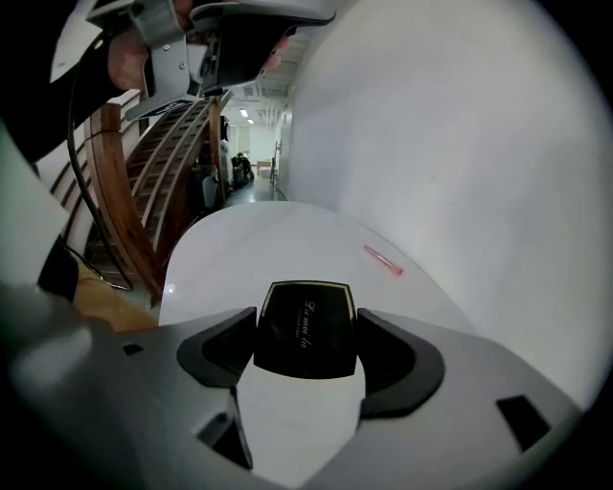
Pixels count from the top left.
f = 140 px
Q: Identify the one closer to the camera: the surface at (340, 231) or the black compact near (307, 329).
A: That's the black compact near (307, 329).
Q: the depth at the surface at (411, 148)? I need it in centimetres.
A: Looks like 32.1 cm.
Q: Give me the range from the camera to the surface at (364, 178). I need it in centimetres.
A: About 55.9 cm from the camera.
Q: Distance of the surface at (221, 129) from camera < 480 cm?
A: Yes.
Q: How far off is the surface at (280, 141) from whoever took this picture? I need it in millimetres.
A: I'd say 2906 mm.
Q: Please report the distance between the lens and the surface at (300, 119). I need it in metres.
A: I'd say 1.491 m.
